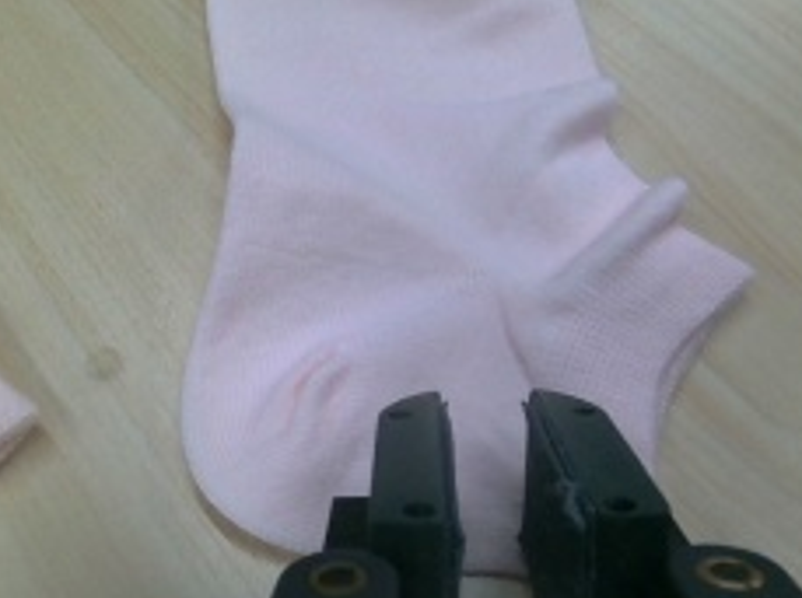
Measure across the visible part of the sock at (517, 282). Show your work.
True size ~ 8.7 cm
Edges: (217, 262), (731, 297)
Size in pixels = sqrt((731 - 217)**2 + (297 - 262)**2) = 515 px
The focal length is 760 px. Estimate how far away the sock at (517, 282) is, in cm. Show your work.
Distance = focal length * true size / size in pixels = 760 * 8.7 / 515 = 12.8 cm
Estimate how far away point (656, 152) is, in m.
0.155
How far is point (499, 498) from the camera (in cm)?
9.7
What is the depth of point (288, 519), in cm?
11.0
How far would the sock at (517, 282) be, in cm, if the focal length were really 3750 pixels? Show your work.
Distance = focal length * true size / size in pixels = 3750 * 8.7 / 515 = 63.3 cm
